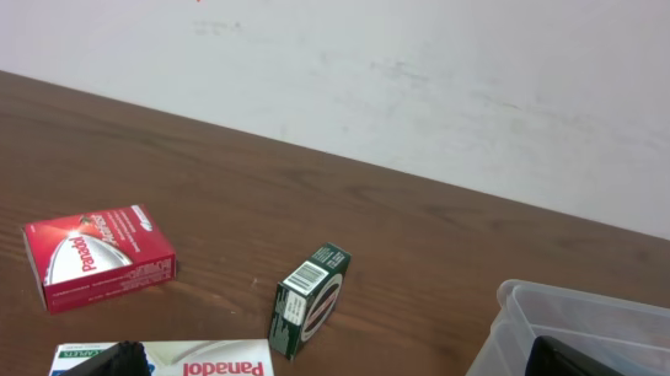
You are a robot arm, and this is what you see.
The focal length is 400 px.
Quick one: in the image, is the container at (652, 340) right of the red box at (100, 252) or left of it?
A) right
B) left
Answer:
A)
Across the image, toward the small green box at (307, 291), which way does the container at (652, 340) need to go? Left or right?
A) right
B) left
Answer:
B)
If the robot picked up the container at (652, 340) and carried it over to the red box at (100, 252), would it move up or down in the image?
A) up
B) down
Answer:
A)
